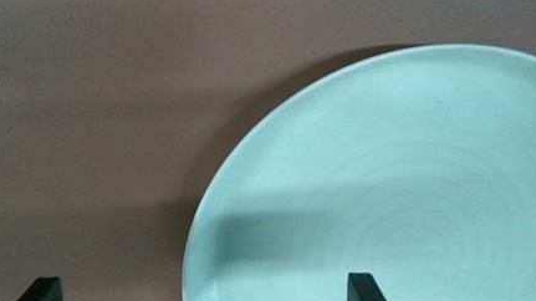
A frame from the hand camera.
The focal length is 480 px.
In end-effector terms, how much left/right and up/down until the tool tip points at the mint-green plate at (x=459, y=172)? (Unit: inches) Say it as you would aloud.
Right by four inches and up by one inch
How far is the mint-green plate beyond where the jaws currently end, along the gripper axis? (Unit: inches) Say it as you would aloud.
One inch
